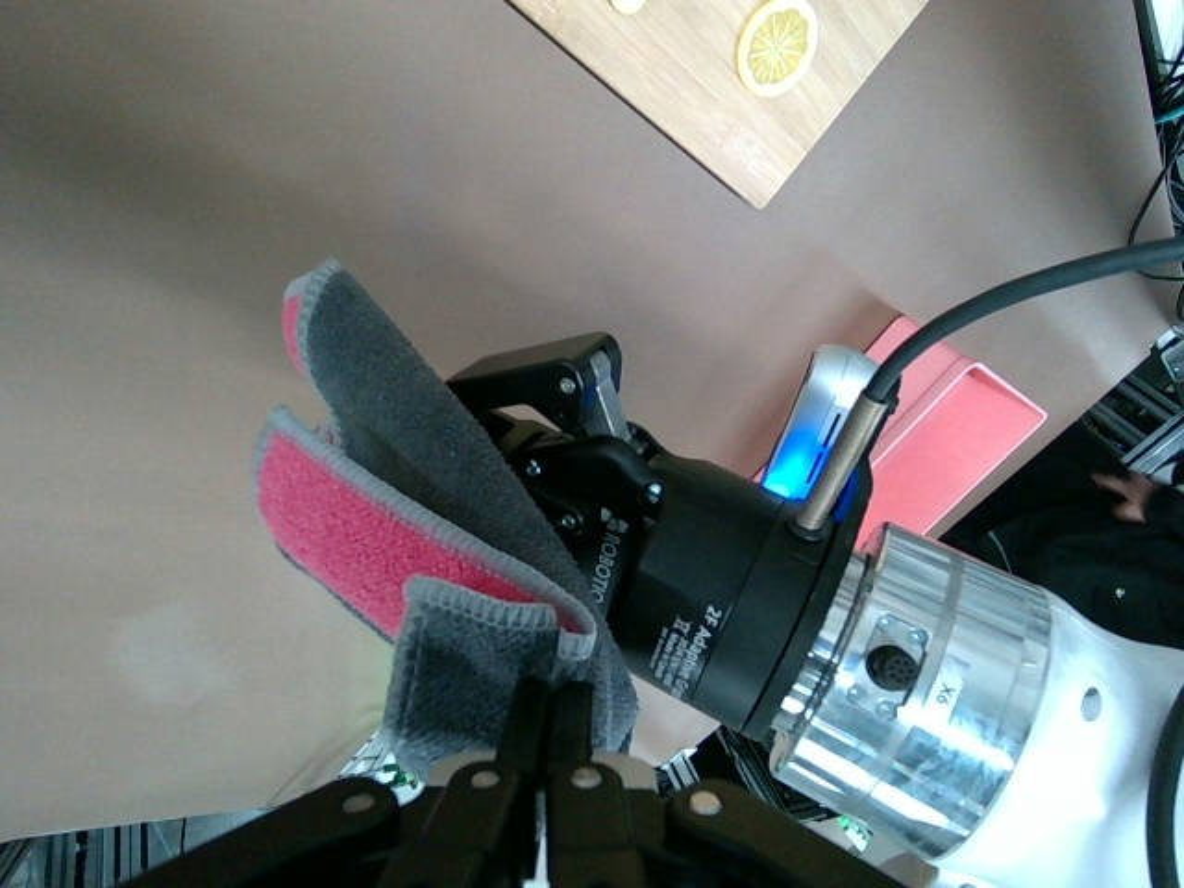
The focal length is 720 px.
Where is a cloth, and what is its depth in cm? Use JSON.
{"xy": [393, 504], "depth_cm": 16.8}
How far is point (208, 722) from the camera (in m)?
0.71
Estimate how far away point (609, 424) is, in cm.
30.7
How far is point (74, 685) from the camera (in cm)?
60.0
